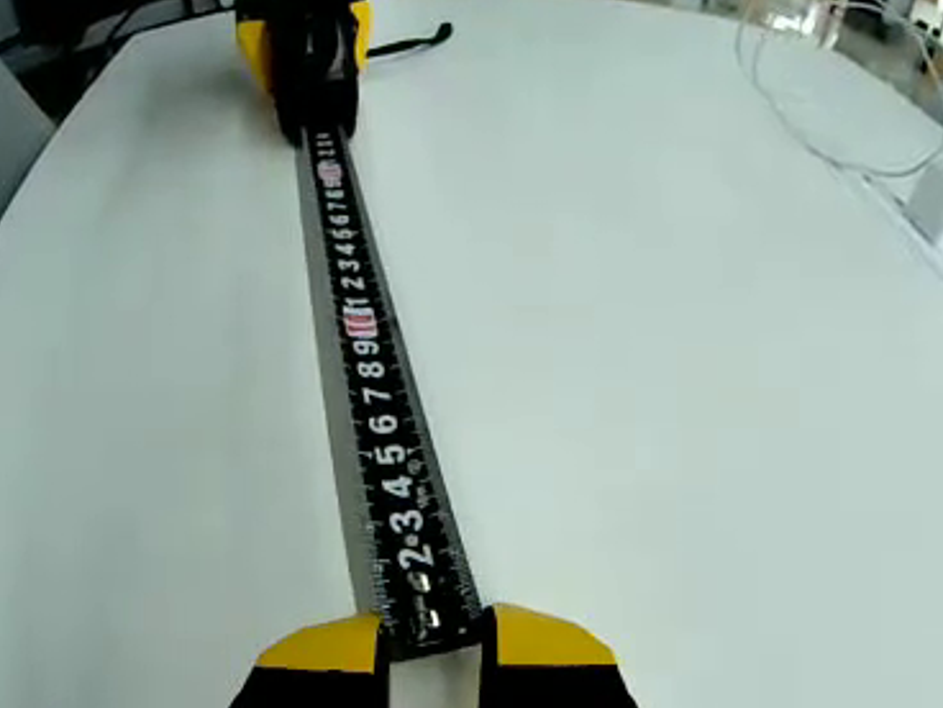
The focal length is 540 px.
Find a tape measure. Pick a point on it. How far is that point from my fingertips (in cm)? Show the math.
Where the fingertips would meet: pixel (454, 591), depth ≈ 12.5 cm
Tape measure: pixel (421, 586), depth ≈ 11.5 cm
Ahead = object depth - fingertip depth = 11.5 - 12.5 = -1.0 cm
Right of the fingertips ≈ -0.8 cm
Down from the fingertips ≈ -0.6 cm
Straight-line distance = √(ahead² + right² + down²) = √((-1.0)² + (-0.8)² + (-0.6)²) = 1.4 cm
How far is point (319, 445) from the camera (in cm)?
16.0
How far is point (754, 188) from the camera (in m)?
0.28
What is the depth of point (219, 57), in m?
0.39
